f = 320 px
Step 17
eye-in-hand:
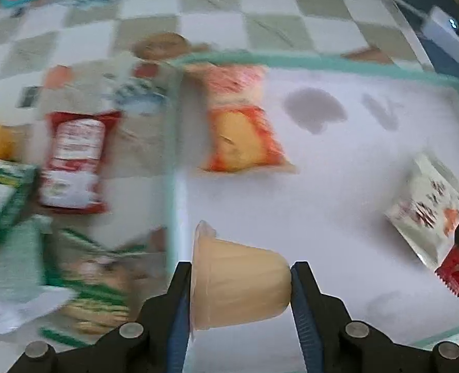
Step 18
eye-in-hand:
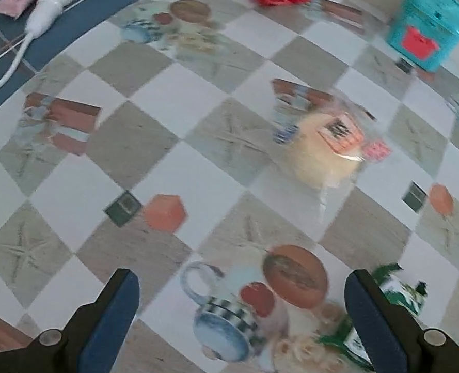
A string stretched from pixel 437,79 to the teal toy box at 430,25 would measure eight centimetres.
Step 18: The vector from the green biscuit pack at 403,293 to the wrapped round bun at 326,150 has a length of eleven centimetres.
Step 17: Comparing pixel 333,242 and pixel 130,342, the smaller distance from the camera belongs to pixel 130,342.
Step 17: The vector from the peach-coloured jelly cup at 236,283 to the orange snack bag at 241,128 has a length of twelve centimetres.
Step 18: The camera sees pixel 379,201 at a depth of twenty-four centimetres.
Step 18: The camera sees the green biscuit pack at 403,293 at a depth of nineteen centimetres.
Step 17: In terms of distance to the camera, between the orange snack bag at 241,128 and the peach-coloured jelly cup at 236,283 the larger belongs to the orange snack bag.
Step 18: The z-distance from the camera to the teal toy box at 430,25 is twenty-six centimetres.
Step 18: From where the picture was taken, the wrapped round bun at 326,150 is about twenty centimetres away.
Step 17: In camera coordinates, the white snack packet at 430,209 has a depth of twenty-one centimetres.
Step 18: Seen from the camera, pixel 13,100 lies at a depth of twenty-six centimetres.
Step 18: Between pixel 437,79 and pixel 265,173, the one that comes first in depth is pixel 265,173.
